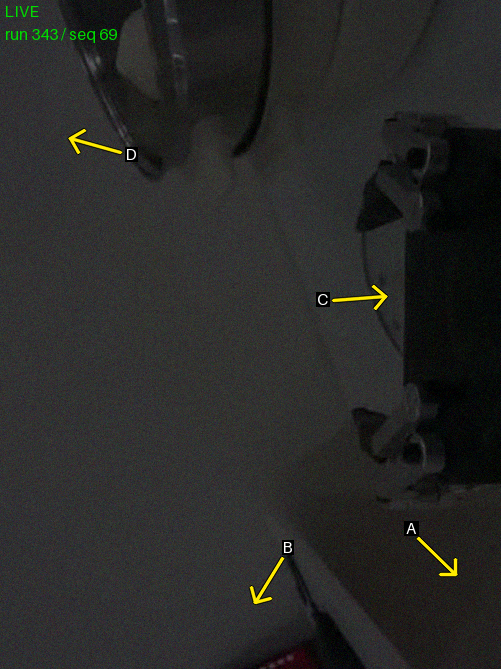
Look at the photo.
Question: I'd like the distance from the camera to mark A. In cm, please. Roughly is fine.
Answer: Mark A sits about 92 cm away.

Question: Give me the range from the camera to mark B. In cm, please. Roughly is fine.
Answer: It's 77 cm away.

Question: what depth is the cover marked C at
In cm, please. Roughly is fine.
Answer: Approximately 55 cm.

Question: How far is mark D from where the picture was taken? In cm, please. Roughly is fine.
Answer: The depth is 62 cm.

